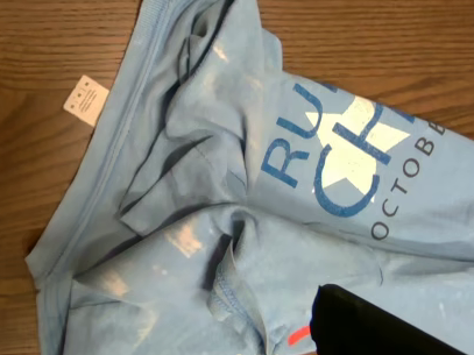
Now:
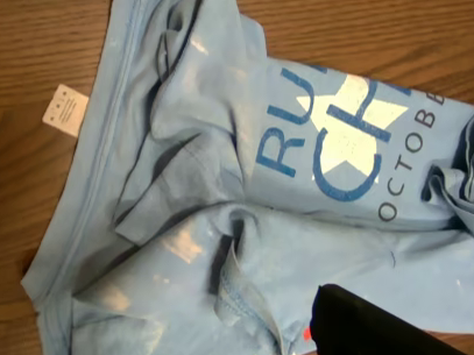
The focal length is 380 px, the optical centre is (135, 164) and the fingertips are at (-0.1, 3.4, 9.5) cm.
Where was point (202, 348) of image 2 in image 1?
[190, 341]
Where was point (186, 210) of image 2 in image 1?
[191, 206]
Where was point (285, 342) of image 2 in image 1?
[271, 343]
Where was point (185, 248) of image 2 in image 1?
[186, 243]
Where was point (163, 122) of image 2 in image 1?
[178, 121]
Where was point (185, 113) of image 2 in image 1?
[200, 115]
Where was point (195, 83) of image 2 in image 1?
[212, 87]
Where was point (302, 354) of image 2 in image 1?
out of view
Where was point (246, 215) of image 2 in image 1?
[247, 217]
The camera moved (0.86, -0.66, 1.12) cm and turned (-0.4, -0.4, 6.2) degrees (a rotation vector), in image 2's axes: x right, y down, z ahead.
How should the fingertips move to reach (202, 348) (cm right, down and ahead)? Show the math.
In image 1: (190, 341)
Lens distortion: small
With the camera's turn undone = (190, 341) rotated by (0.4, 0.4, -6.2) degrees = (211, 331)
Parallax in y = 331 - 348 = -17 px
Pixels from centre = 331 - 164 = 167 px
Depth = (focal length × move down - pixels from centre × move ahead) / parallax = (380 × (-0.66) - 167 × 1.12) / (-17) = (-250.8 - 187.04) / (-17) = -437.84 / (-17) = 25.8 cm
Right of the camera = (x - centre x) × depth / focal length = (202 - 135) × 25.8 / 380 = 4.5 cm
Down from the camera = (y - centre y) × depth / focal length = (348 - 164) × 25.8 / 380 = 12.5 cm
From the fingertips = (right, down, depth) - fingertips = (4.5, 12.5, 25.8) - (-0.1, 3.4, 9.5) = (4.6, 9.1, 16.3) cm
Between the fingers? no
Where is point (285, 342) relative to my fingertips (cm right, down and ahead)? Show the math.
In image 1: (271, 343)
Lens distortion: small
With the camera's turn undone = (271, 343) rotated by (0.4, 0.4, -6.2) degrees = (292, 324)
Parallax in y = 324 - 342 = -18 px
Pixels from centre = 324 - 164 = 160 px
Depth = (focal length × move down - pixels from centre × move ahead) / parallax = (380 × (-0.66) - 160 × 1.12) / (-18) = (-250.8 - 179.2) / (-18) = -430 / (-18) = 23.9 cm
Right of the camera ≈ 9.6 cm
Down from the camera ≈ 11.4 cm
From the fingertips = (right, down, depth) - fingertips = (9.6, 11.4, 23.9) - (-0.1, 3.4, 9.5) = (9.7, 8.0, 14.4) cm
Between the fingers? no
